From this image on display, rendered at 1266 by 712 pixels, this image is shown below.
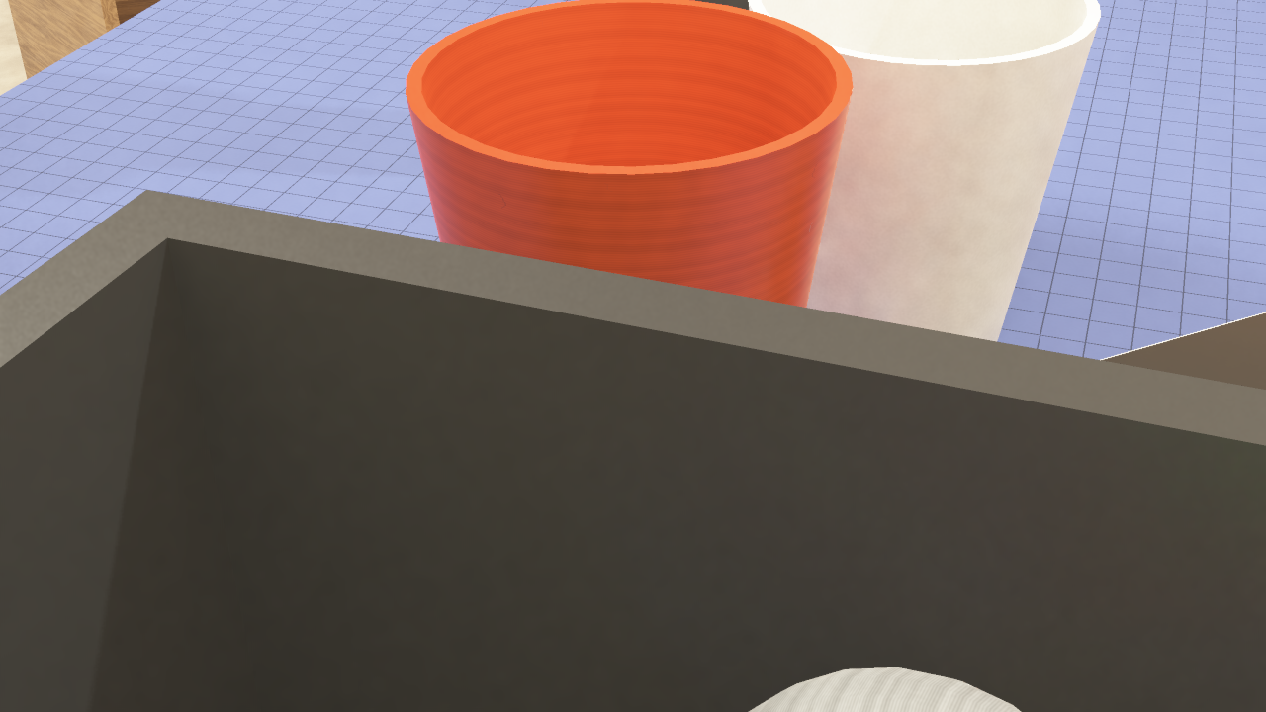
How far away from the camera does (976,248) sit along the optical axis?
364 millimetres

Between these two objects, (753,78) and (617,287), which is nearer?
(617,287)

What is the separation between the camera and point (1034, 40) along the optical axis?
38.5 centimetres

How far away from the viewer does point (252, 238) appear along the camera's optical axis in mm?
203

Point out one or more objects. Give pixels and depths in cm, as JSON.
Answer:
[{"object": "cup", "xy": [941, 150], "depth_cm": 34.3}]

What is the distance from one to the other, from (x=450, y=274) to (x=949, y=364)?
63 millimetres

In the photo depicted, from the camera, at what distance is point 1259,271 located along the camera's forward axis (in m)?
0.433

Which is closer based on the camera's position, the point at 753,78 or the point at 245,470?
the point at 245,470

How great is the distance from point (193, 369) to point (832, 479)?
0.092 meters

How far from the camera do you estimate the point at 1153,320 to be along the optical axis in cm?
41.1

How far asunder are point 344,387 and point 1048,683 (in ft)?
0.324

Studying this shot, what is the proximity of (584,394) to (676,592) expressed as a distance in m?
0.032

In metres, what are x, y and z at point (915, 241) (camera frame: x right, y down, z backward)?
(0.066, -0.027, -0.360)

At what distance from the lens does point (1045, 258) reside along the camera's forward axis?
17.31 inches

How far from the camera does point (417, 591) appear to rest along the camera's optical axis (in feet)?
0.731

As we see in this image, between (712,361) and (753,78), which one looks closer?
(712,361)

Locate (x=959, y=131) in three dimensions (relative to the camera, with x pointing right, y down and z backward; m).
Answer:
(0.072, -0.050, -0.340)

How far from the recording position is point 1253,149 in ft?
1.636
